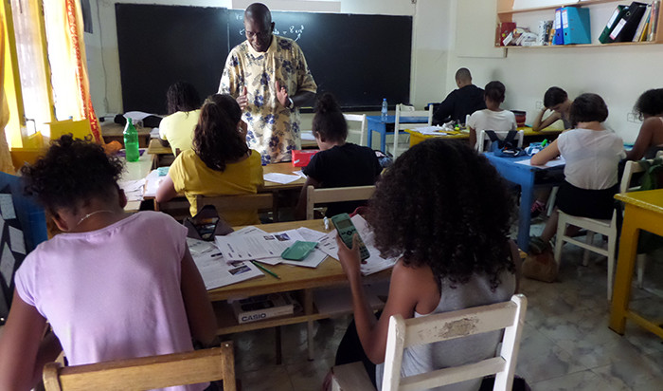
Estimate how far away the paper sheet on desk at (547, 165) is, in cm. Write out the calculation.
Endpoints: (515, 162), (564, 159)
Actual size ≈ 33.2 cm
Size in the image = sqrt((564 - 515)^2 + (162 - 159)^2) = 49 px
Focal length ≈ 490 px
Distance from the camera = focal length * actual size / size in the image = 490 * 33.2 / 49 = 332.0 cm
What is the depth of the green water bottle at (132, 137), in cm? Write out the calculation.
Endpoints: (129, 117), (132, 162)
Actual size ≈ 29.9 cm
Size in the image = sqrt((132 - 129)^2 + (162 - 117)^2) = 45 px
Distance from the camera = focal length * actual size / size in the image = 490 * 29.9 / 45 = 325.6 cm
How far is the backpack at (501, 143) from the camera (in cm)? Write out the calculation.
Endpoints: (484, 141), (521, 141)
Actual size ≈ 28.2 cm
Size in the image = 521 - 484 = 37 px
Distance from the camera = focal length * actual size / size in the image = 490 * 28.2 / 37 = 373.5 cm
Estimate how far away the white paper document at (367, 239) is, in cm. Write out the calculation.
Endpoints: (351, 216), (390, 268)
Actual size ≈ 23.2 cm
Size in the image = sqrt((390 - 351)^2 + (268 - 216)^2) = 65 px
Distance from the camera = focal length * actual size / size in the image = 490 * 23.2 / 65 = 174.9 cm
